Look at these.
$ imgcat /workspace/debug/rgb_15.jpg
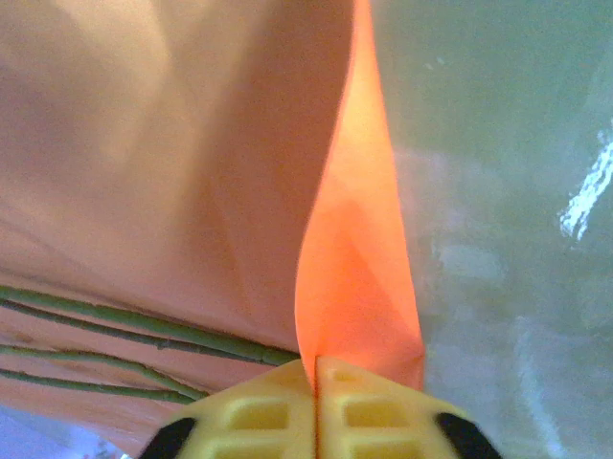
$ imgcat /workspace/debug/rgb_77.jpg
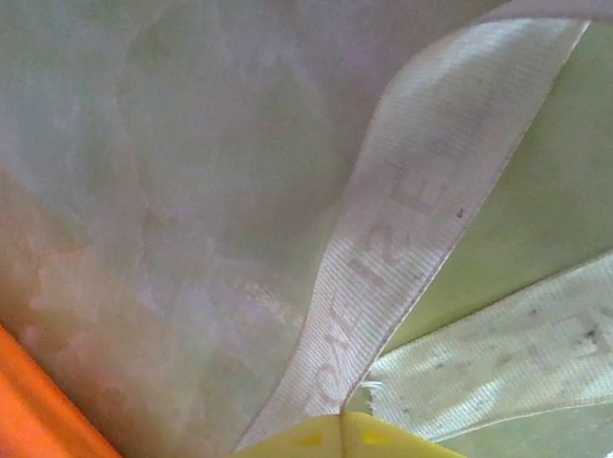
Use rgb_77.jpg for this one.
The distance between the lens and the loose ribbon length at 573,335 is eight centimetres.
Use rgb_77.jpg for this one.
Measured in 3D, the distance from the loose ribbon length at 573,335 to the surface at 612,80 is four centimetres.
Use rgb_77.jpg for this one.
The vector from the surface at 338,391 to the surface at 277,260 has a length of three centimetres.
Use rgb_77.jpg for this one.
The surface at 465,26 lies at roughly seven centimetres from the camera.
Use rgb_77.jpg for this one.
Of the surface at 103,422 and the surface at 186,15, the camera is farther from the surface at 103,422.
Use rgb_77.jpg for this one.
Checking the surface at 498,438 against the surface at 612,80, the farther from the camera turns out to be the surface at 498,438.
